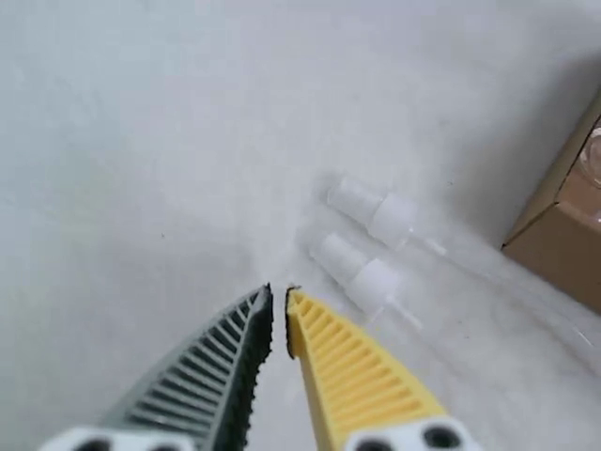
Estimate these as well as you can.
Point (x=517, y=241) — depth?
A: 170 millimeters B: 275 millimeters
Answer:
A: 170 millimeters
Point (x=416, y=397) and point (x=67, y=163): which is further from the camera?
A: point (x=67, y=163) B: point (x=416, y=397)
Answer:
A: point (x=67, y=163)
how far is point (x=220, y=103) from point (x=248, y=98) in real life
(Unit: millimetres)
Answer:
14 millimeters
